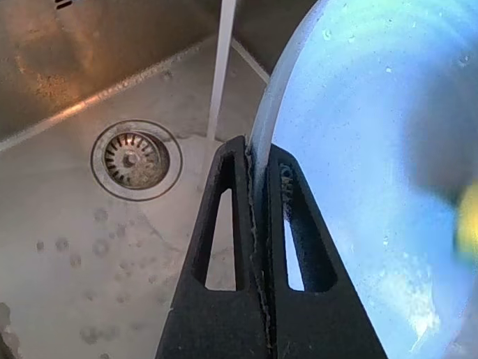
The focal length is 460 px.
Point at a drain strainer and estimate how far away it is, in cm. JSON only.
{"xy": [135, 156], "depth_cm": 61.4}
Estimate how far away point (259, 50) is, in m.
0.68
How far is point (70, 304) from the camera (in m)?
0.52
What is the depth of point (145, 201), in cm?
58.7
